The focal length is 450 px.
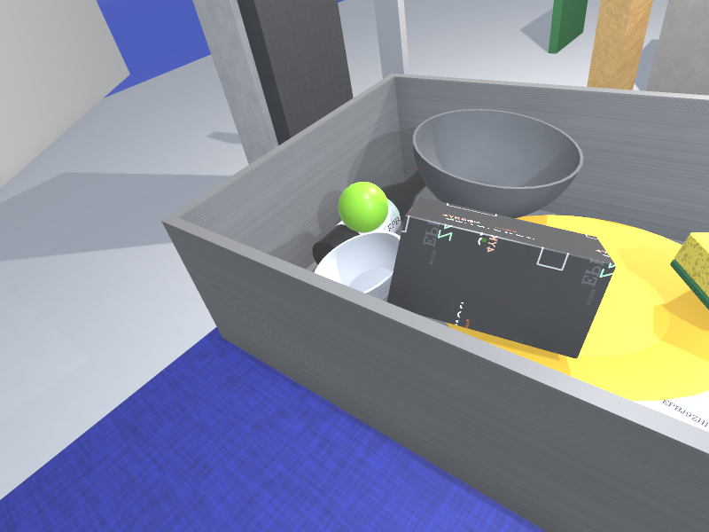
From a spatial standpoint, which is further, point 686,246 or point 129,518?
point 129,518

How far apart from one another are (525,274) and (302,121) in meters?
1.525

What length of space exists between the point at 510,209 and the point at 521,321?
0.505 feet

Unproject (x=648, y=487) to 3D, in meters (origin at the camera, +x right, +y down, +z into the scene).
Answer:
(0.153, 0.115, 0.235)

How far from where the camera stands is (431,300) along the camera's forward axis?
1.088 ft

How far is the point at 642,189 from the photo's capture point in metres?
0.528

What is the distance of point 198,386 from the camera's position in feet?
1.609

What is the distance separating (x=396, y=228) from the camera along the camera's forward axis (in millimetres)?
612

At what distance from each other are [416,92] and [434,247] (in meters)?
0.392

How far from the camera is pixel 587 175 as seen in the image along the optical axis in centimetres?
55.7

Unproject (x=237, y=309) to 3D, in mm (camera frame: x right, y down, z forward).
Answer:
(-117, 44, 452)

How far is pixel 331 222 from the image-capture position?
62.3cm

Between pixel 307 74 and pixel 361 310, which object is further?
pixel 307 74

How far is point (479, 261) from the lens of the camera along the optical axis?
0.312 meters

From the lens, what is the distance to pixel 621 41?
1478 millimetres

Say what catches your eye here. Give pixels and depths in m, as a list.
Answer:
- bowl [363,262]: 0.458 m
- box [500,275]: 0.311 m

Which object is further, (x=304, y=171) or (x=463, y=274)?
(x=304, y=171)

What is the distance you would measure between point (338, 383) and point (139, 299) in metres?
1.575
